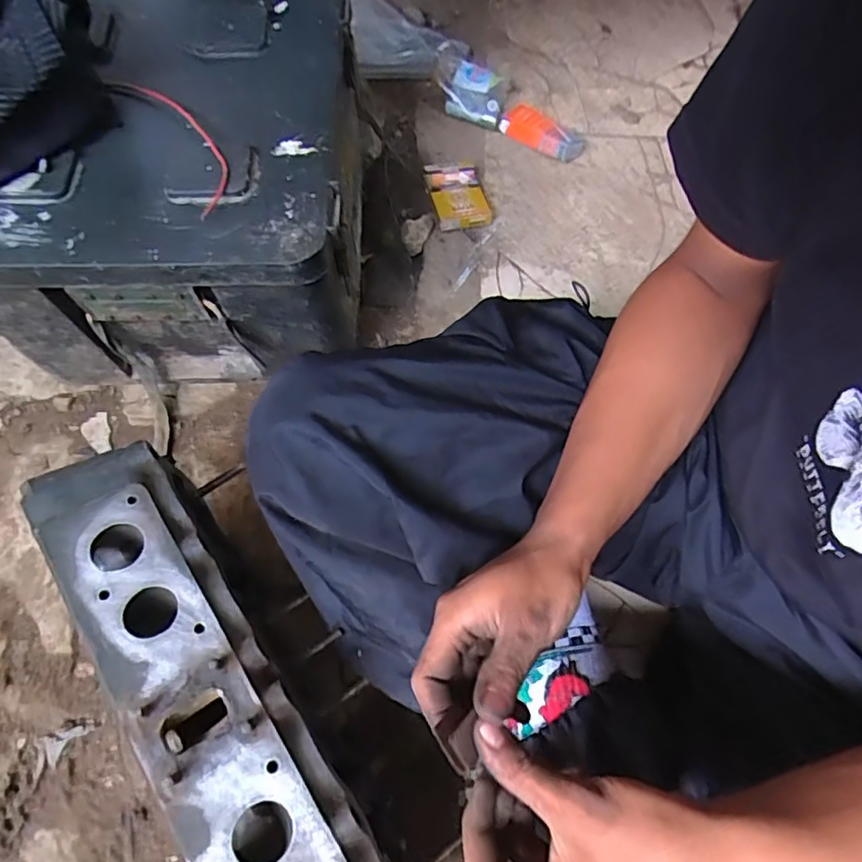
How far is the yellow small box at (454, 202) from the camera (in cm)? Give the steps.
Edges: (425, 166), (490, 224)
Physical span ≈ 11.6 cm
Apparent span = √((490 - 425)² + (224 - 166)²) = 87 px
Focal length ≈ 570 px
Distance = focal length · physical span / apparent span = 570 · 11.6 / 87 = 76.0 cm
